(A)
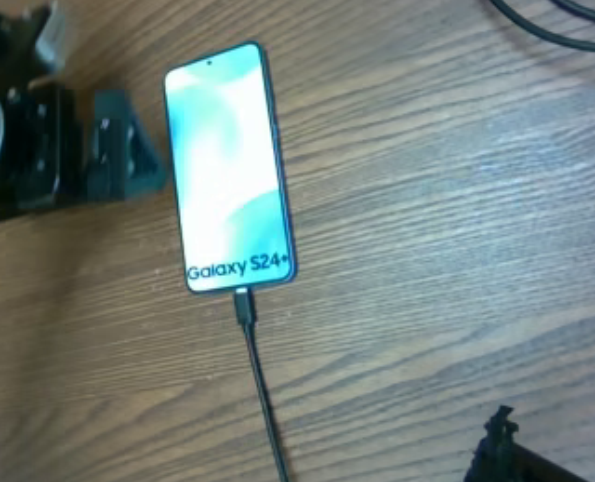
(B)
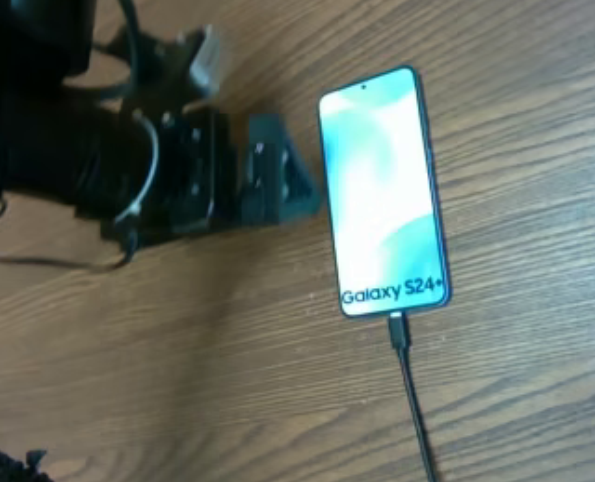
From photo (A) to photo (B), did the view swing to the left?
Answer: Yes
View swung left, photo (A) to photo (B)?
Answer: Yes
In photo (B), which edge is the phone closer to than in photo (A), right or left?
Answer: Right
